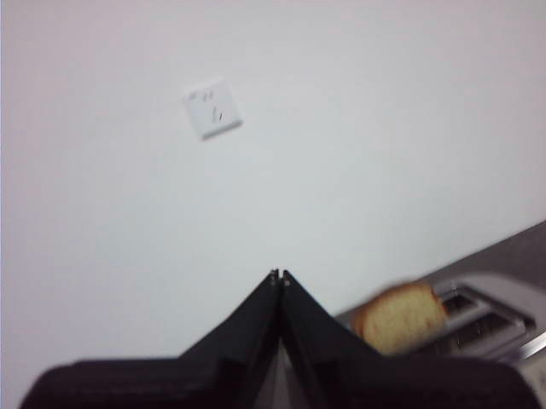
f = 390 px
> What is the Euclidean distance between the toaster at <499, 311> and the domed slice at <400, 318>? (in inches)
Going straight from the toaster at <499, 311> to the domed slice at <400, 318> covers 3.8 inches.
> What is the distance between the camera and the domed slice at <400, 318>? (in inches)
The range from the camera to the domed slice at <400, 318> is 16.5 inches.
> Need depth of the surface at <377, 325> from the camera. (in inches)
The distance from the camera to the surface at <377, 325> is 16.5 inches.
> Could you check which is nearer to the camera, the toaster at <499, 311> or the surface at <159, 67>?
Between the toaster at <499, 311> and the surface at <159, 67>, the one that comes first in depth is the toaster at <499, 311>.
